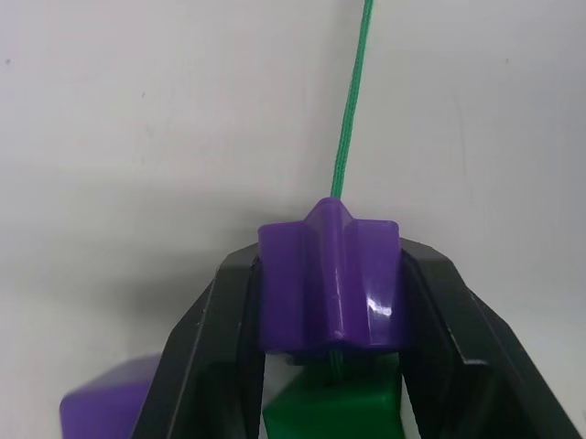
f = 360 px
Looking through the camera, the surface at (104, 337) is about 101 mm away.
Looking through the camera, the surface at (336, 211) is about 75 mm away.
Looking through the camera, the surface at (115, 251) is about 106 mm away.
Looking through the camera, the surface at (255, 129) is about 111 mm away.
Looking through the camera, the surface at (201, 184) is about 109 mm away.
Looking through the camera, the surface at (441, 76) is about 109 mm away.
